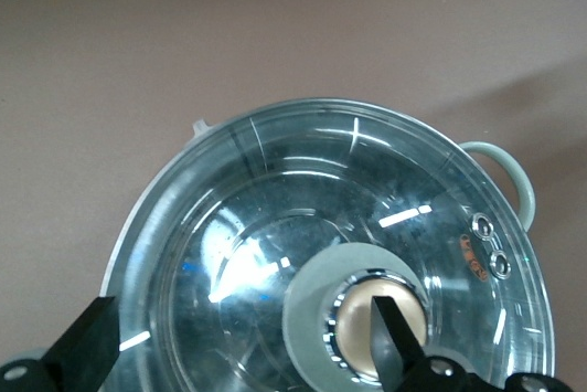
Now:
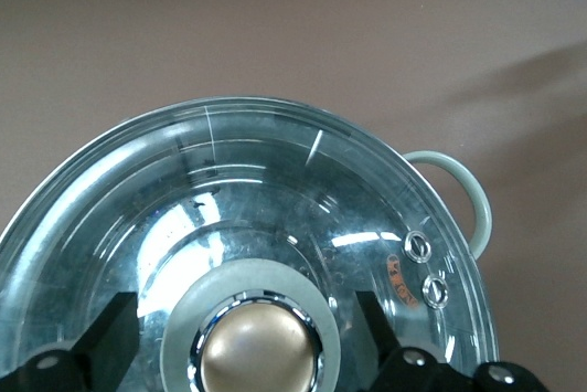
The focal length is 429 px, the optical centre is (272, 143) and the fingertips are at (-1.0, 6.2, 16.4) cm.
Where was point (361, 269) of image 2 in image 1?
[439, 248]
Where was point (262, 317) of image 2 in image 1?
[381, 289]
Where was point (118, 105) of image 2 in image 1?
[169, 104]
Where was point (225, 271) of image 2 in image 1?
[331, 255]
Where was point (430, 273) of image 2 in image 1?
[494, 249]
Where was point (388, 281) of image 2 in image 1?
[463, 257]
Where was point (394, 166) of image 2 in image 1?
[452, 156]
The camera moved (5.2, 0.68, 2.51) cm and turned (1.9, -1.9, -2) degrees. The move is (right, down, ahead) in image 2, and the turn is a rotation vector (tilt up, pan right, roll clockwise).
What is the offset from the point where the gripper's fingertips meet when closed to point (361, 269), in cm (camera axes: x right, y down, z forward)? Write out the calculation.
Match in image 1: (439, 248)
Lens distortion: small
Without the rotation = (439, 248) rotated by (-1.9, 1.9, 2) degrees = (453, 271)
Parallax in x = 453 - 361 = 92 px
Pixels from centre = 453 - 272 = 181 px
Depth = (focal length * move right - pixels from centre * move ahead) / parallax = (429 * 5.2 - 181 * 2.51) / 92 = (2230.8 - 454.31) / 92 = 1776.49 / 92 = 19.3 cm
Right of the camera = (x - centre x) * depth / focal length = (361 - 272) * 19.3 / 429 = 4.0 cm
Down from the camera = (y - centre y) * depth / focal length = (269 - 143) * 19.3 / 429 = 5.7 cm
Offset = (right, down, depth) - fingertips = (4.0, 5.7, 19.3) - (-1.0, 6.2, 16.4) = (5.0, -0.5, 2.9) cm
Between the fingers? no
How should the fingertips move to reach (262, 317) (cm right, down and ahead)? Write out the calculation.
Match in image 1: (381, 289)
Lens distortion: small
Without the rotation = (381, 289) rotated by (-1.9, 1.9, 2) degrees = (392, 311)
Parallax in x = 392 - 262 = 130 px
Pixels from centre = 392 - 272 = 120 px
Depth = (focal length * move right - pixels from centre * move ahead) / parallax = (429 * 5.2 - 120 * 2.51) / 130 = (2230.8 - 301.2) / 130 = 1929.6 / 130 = 14.8 cm
Right of the camera = (x - centre x) * depth / focal length = (262 - 272) * 14.8 / 429 = -0.3 cm
Down from the camera = (y - centre y) * depth / focal length = (317 - 143) * 14.8 / 429 = 6.0 cm
Offset = (right, down, depth) - fingertips = (-0.3, 6.0, 14.8) - (-1.0, 6.2, 16.4) = (0.7, -0.2, -1.6) cm
Between the fingers? yes
